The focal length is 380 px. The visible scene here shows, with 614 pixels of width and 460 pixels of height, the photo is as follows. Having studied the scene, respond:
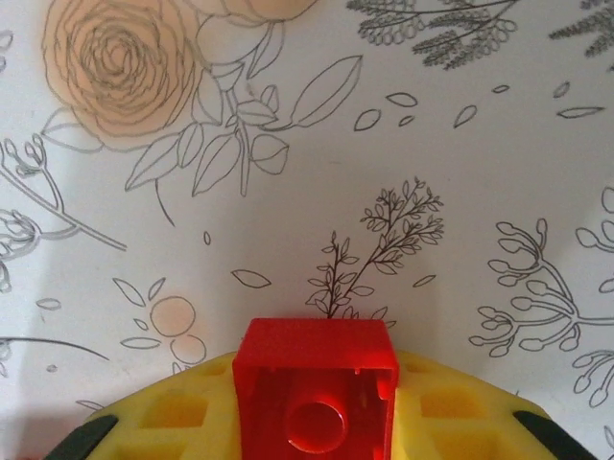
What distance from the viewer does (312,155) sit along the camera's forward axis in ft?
0.286

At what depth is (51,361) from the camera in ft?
0.345

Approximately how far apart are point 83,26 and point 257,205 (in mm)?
58

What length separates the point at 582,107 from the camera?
0.080 metres

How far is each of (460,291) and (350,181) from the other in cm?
3.8

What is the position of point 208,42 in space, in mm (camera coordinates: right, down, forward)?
(-23, -42, 84)

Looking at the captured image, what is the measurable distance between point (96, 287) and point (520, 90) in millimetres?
114

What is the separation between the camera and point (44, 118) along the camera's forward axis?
91mm

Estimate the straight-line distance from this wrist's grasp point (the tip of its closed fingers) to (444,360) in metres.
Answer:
0.033

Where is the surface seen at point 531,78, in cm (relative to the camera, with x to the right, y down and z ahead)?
(4.7, -3.3, 7.9)

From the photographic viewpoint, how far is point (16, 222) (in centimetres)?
9.8

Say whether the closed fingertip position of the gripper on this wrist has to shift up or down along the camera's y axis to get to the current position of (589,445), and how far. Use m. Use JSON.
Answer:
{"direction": "down", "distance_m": 0.019}

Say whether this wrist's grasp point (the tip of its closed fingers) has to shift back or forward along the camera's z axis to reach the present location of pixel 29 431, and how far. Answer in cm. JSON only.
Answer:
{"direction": "forward", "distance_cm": 1.7}

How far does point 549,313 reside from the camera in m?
0.089

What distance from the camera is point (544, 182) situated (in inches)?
3.28

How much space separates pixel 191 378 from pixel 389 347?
1.64 inches

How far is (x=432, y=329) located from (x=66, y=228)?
0.097m

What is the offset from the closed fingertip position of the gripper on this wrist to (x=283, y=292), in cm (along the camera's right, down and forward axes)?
(-0.8, -2.0, 0.1)

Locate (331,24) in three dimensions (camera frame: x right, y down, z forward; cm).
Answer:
(0.5, -4.5, 8.1)

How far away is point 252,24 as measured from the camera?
8.3cm

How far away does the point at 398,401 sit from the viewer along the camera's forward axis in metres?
0.069

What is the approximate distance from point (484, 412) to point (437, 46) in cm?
7.2
